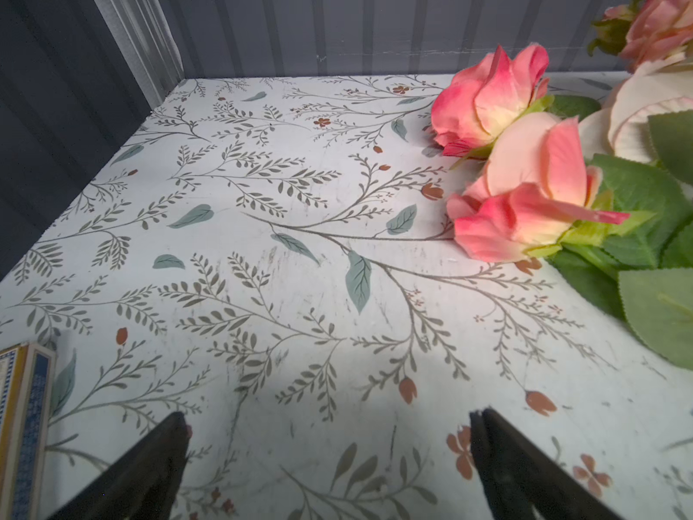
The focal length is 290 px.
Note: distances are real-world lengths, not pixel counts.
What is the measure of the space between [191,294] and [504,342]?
0.173m

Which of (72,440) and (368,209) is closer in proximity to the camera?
(72,440)

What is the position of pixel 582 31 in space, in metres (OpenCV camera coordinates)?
(0.249, -0.226, 0.323)

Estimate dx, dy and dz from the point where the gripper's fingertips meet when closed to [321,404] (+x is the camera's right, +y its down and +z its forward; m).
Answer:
(-0.006, 0.011, 0.040)

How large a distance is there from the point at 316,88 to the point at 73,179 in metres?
0.264

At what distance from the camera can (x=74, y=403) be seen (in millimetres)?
135

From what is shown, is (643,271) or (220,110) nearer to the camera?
(643,271)

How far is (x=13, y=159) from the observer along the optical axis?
0.230 meters

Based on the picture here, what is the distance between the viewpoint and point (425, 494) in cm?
11.5

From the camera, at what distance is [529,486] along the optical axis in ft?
0.233

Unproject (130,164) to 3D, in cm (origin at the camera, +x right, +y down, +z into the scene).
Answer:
(-19.2, -7.9, 24.7)

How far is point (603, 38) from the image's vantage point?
0.716 ft

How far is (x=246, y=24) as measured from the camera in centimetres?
33.9

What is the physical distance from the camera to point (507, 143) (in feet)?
0.488

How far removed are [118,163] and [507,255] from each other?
31.3 centimetres

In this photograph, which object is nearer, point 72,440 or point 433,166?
point 72,440

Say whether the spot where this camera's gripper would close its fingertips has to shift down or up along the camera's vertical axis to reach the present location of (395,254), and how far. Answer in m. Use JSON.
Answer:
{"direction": "up", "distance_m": 0.054}

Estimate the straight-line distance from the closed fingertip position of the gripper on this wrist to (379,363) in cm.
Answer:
5.5

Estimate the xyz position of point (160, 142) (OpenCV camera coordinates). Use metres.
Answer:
(-0.176, -0.103, 0.266)

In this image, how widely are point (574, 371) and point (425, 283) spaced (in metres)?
0.075

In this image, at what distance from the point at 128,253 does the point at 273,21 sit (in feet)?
0.988

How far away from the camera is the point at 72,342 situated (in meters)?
0.153

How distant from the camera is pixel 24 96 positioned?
9.32 inches

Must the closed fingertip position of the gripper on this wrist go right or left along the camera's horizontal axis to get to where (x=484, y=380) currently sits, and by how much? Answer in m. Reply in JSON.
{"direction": "right", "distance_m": 0.070}

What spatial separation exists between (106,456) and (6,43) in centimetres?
31.8

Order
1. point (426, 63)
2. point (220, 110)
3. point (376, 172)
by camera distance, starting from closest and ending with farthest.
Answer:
1. point (376, 172)
2. point (220, 110)
3. point (426, 63)

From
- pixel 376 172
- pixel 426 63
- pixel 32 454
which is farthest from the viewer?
pixel 426 63
